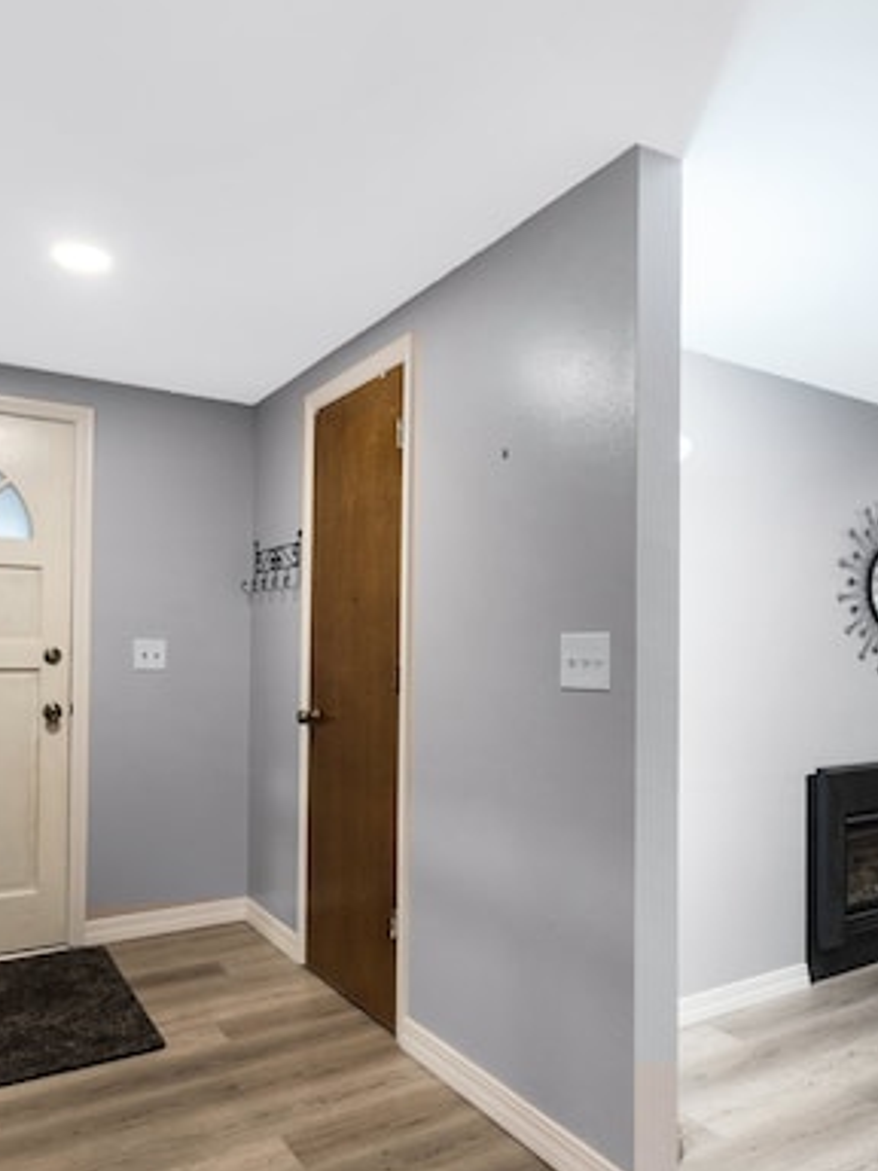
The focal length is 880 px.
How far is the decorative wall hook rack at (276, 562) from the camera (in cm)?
365.8
